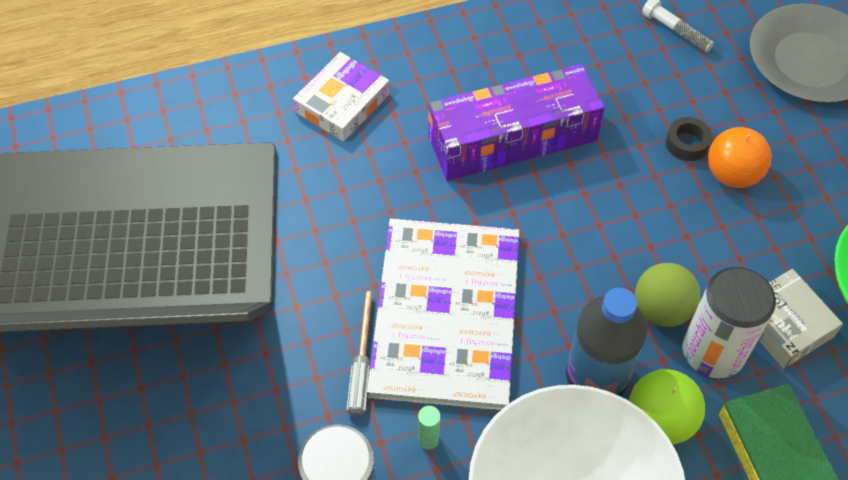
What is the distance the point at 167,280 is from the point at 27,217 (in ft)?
0.600

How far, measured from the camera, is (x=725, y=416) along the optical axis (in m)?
1.107

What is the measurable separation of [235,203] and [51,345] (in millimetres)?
248

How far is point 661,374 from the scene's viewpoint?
42.60 inches

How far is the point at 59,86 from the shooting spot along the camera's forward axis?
7.624 feet

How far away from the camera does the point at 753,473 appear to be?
1074 millimetres

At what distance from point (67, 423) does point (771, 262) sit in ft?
2.505

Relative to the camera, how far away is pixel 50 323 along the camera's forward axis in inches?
38.50

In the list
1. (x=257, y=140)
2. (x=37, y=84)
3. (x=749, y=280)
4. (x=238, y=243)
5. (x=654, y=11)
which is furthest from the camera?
(x=37, y=84)

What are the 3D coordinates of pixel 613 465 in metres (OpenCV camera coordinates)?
(0.185, 0.220, 1.085)

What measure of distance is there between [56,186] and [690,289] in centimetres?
70.6

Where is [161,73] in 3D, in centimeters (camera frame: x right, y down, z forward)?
(-32.1, -20.3, 136.0)

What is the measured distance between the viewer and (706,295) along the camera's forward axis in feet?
3.491

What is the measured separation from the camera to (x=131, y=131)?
1313mm

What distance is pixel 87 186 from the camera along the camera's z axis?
1256 millimetres

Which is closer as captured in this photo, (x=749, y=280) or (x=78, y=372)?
(x=749, y=280)

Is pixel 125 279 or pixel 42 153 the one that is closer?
pixel 125 279
